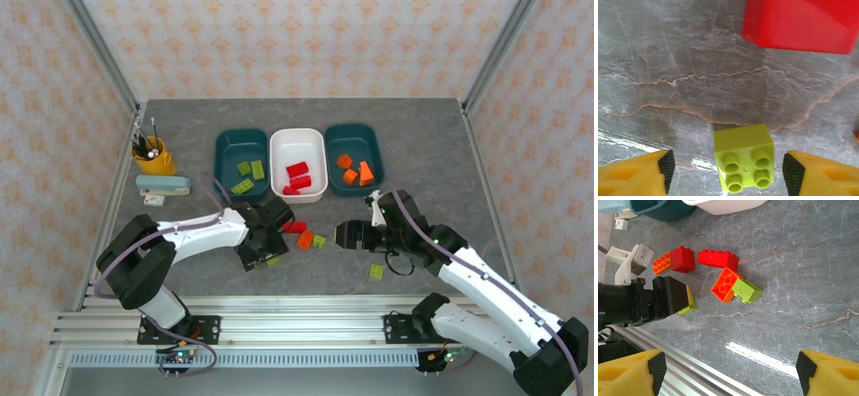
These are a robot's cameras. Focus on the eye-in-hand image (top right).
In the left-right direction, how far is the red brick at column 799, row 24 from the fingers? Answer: right by 0.021 m
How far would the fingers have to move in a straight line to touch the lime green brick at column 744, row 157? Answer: ~0.013 m
